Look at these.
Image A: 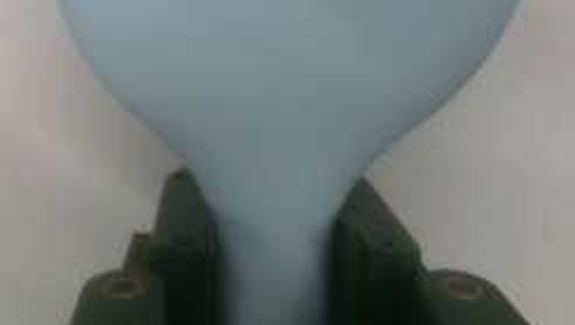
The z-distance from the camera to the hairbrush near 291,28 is 0.077 m.
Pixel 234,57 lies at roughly 0.077 m from the camera.
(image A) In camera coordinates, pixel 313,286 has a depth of 0.087 m.
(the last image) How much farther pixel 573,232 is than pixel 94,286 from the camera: 0.076 m.
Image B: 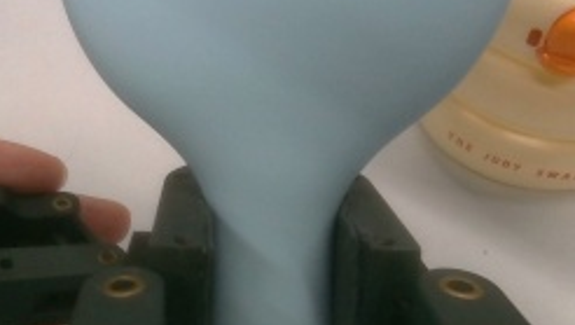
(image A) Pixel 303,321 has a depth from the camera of 0.087 m.
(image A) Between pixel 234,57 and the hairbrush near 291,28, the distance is 0.009 m.
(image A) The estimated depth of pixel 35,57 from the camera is 0.130 m.
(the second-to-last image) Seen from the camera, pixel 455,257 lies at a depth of 0.141 m.
